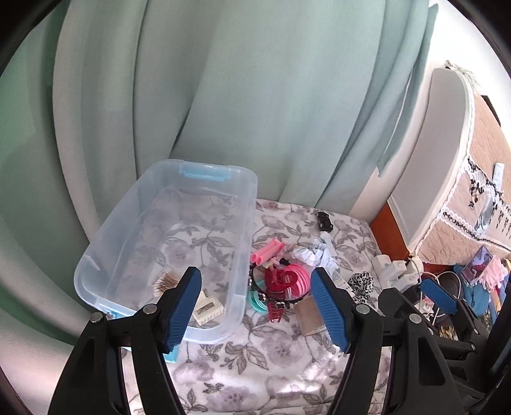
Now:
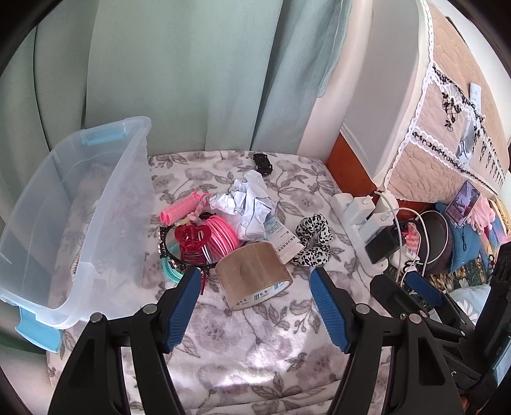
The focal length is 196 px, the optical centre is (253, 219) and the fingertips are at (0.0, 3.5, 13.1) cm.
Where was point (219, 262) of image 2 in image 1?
[299, 300]
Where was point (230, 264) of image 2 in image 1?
[311, 303]
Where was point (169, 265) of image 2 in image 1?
[256, 297]
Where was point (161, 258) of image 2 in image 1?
[250, 290]
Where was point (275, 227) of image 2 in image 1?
[336, 278]
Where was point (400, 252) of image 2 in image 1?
[419, 305]
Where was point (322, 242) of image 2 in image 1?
[366, 293]
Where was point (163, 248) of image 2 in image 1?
[252, 283]
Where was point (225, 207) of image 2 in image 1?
[306, 259]
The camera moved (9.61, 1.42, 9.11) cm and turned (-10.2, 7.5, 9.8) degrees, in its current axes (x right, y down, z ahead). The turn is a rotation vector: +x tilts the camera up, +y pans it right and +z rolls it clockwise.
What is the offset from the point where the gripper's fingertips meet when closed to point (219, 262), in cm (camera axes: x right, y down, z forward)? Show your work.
Same point in image 1: (299, 300)
Lens distortion: too large to triangulate
Estimated depth ≈ 22.5 cm
Right of the camera ≈ -4.1 cm
Down from the camera ≈ 5.1 cm
Offset = (right, down, depth) - fingertips = (-4.1, 5.1, 22.5) - (0.0, 3.5, 13.1) = (-4.1, 1.6, 9.4) cm
Between the fingers? no
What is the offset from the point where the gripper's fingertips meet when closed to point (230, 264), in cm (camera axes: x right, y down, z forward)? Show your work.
Same point in image 1: (311, 303)
Lens distortion: too large to triangulate
Estimated depth ≈ 21.6 cm
Right of the camera ≈ -2.6 cm
Down from the camera ≈ 5.1 cm
Offset = (right, down, depth) - fingertips = (-2.6, 5.1, 21.6) - (0.0, 3.5, 13.1) = (-2.6, 1.6, 8.5) cm
Between the fingers? no
